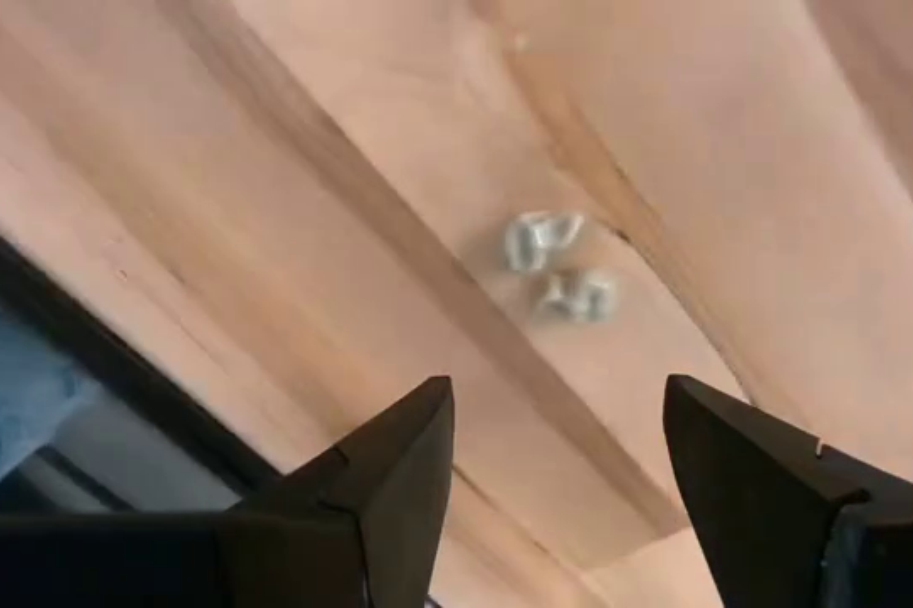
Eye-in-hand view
What planar nudge makes the fingers point straight at the pale trinket at column 584, row 298, in centimeters?

right by 0.6, up by 1.1

If we only count the gripper's forward direction, how far is the pale trinket at column 584, row 298 from the fingertips, in centimeters? Digits only.

2.8

